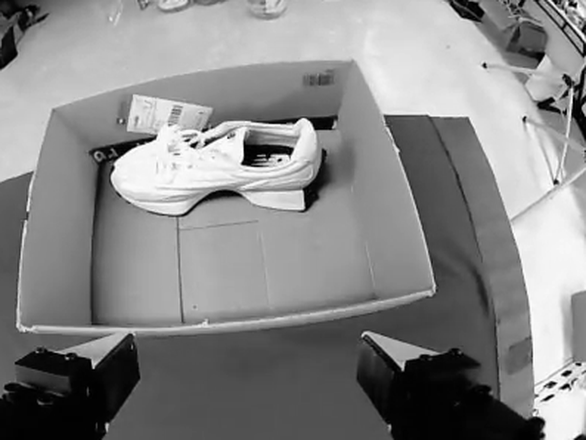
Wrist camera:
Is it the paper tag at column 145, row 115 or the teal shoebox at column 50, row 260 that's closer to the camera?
teal shoebox
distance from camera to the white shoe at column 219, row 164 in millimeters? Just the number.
333
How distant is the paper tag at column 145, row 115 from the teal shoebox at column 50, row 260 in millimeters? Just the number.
226
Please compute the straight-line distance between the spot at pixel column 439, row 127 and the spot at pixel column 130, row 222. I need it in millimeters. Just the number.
545
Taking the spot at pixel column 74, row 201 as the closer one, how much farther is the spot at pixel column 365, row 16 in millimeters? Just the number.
1493
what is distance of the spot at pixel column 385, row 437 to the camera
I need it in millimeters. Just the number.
330
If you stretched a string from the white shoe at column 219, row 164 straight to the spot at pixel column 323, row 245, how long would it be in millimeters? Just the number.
175
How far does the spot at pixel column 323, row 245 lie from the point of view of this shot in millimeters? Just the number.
413
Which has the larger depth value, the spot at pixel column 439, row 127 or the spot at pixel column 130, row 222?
spot at pixel column 439, row 127
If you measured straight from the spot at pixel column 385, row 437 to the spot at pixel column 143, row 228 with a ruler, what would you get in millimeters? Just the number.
451
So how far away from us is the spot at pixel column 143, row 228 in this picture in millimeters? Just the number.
404
